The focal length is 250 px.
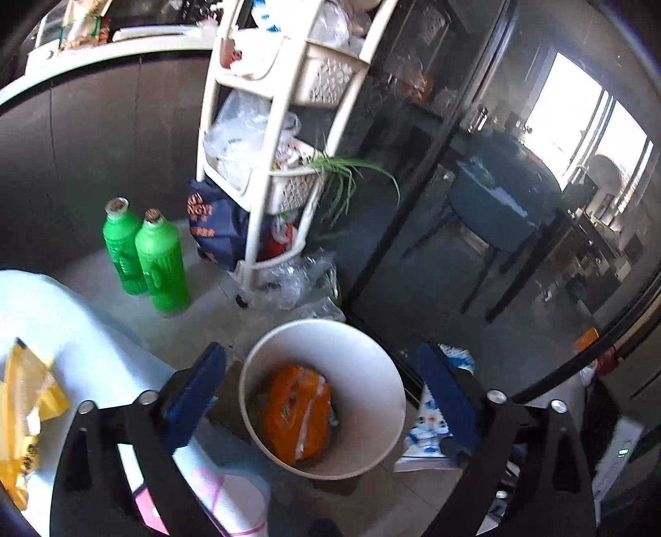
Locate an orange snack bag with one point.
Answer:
(300, 411)

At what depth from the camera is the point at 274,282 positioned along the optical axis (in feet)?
2.318

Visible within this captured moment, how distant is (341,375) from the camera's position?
0.383 m

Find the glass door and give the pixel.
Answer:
(475, 207)

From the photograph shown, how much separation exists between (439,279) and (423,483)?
607 mm

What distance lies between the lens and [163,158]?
28.02 inches

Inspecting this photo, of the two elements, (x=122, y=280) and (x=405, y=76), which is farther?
(x=122, y=280)

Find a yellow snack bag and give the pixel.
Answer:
(25, 409)

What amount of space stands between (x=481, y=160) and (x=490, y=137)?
57 mm

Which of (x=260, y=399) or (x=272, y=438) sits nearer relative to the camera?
(x=272, y=438)

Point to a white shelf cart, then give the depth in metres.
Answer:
(265, 165), 0.474 metres

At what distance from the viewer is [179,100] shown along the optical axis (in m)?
0.591

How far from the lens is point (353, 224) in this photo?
2.256ft

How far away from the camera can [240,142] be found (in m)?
0.569

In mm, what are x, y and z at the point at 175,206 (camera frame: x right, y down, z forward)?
(-624, -297, 906)

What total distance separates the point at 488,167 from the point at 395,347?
63.3 cm

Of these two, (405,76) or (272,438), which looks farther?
(405,76)

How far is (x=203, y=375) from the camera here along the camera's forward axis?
3.32 inches

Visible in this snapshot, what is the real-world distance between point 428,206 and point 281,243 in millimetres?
472

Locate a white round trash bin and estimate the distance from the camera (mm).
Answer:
(371, 345), 320 mm

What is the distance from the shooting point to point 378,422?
0.966 ft

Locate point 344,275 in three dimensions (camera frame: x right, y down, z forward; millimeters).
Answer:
(64, -5, 790)
